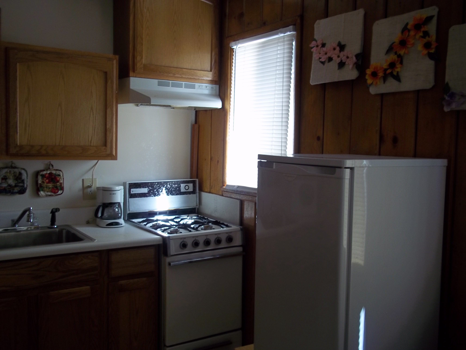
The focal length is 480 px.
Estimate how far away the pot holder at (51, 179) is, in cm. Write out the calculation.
Opposite edges: (50, 161), (50, 196)
Real span ≈ 20.4 cm
Apparent span = 196 - 161 = 35 px
Depth = focal length * real span / apparent span = 480 * 20.4 / 35 = 279.8 cm
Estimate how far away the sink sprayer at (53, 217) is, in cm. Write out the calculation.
Opposite edges: (55, 207), (51, 228)
Real span ≈ 12.3 cm
Apparent span = sqrt((55 - 51)^2 + (228 - 207)^2) = 21 px
Depth = focal length * real span / apparent span = 480 * 12.3 / 21 = 281.1 cm
